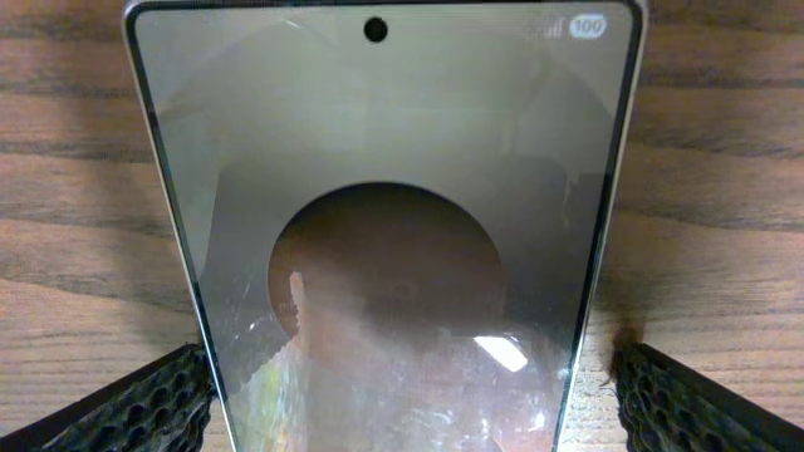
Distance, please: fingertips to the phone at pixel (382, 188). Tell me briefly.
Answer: Measured at the fingertips, my distance to the phone at pixel (382, 188) is 4.5 cm.
